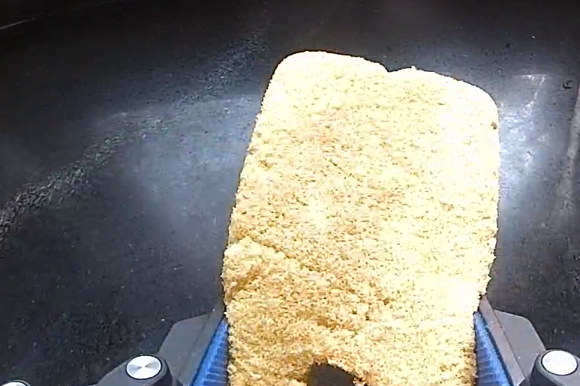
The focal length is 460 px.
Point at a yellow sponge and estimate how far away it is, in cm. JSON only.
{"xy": [366, 245], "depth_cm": 10.1}
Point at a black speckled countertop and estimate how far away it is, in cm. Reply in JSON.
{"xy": [43, 201], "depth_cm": 25.0}
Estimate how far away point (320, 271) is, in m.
0.097
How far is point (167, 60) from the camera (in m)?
0.320
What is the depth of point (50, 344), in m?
0.200
